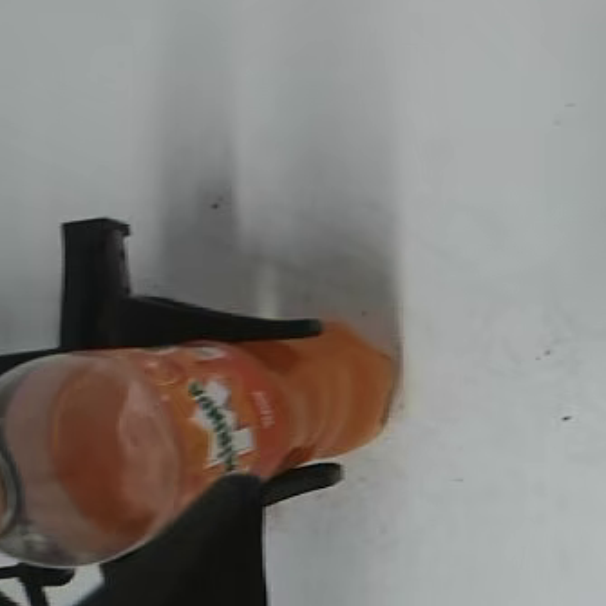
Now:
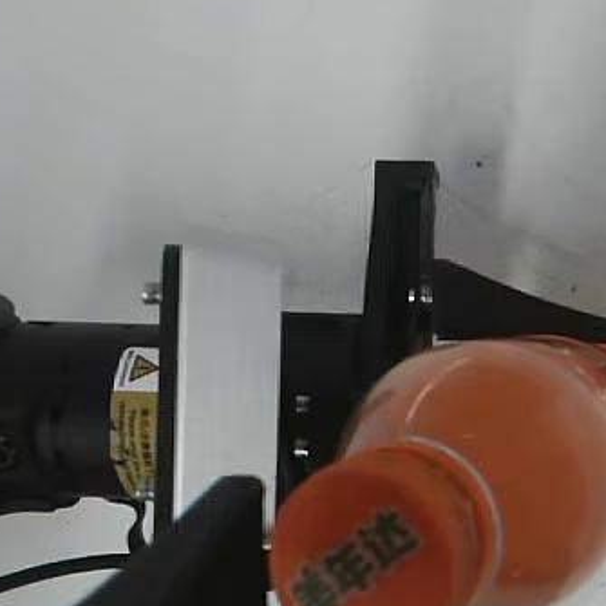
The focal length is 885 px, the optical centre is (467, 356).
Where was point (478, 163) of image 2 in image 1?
[215, 205]
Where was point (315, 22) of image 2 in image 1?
[69, 109]
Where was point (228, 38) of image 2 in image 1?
[3, 134]
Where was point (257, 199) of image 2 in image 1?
[47, 265]
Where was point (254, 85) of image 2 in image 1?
[29, 170]
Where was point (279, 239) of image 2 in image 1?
hidden
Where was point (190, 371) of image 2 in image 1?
out of view
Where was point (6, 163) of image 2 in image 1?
out of view
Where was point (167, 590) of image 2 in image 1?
on the gripper
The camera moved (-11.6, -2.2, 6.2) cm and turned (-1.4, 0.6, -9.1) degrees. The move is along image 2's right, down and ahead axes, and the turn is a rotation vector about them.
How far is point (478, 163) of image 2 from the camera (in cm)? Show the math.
In image 1: (215, 205)
Lens distortion: small
Corrected for the turn = (215, 205) rotated by (1.4, -0.6, 9.1) degrees = (233, 143)
Parallax in x = 233 - 478 = -245 px
Pixels from centre = 233 - 467 = -234 px
Depth = (focal length · move right - pixels from centre · move ahead) / parallax = (885 · (-11.6) - (-234) · 6.2) / (-245) = (-10266 - (-1450.8)) / (-245) = -8815.2 / (-245) = 36.0 cm
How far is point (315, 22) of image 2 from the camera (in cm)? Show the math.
In image 1: (69, 109)
Lens distortion: small
Corrected for the turn = (69, 109) rotated by (1.4, -0.6, 9.1) degrees = (101, 23)
Parallax in x = 101 - 315 = -214 px
Pixels from centre = 101 - 467 = -366 px
Depth = (focal length · move right - pixels from centre · move ahead) / parallax = (885 · (-11.6) - (-366) · 6.2) / (-214) = (-10266 - (-2269.2)) / (-214) = -7996.8 / (-214) = 37.4 cm
